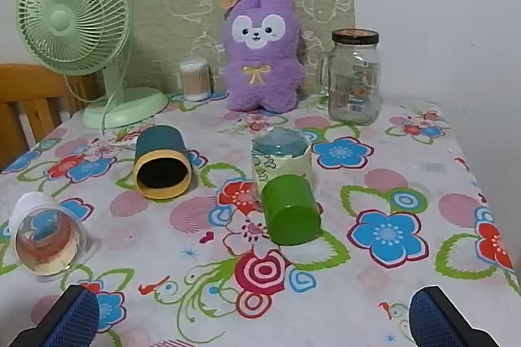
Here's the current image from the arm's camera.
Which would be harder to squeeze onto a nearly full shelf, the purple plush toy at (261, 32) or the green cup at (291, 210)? the purple plush toy
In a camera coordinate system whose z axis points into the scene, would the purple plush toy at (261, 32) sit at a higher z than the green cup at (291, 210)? yes
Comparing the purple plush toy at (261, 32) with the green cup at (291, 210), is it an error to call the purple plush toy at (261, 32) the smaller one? yes
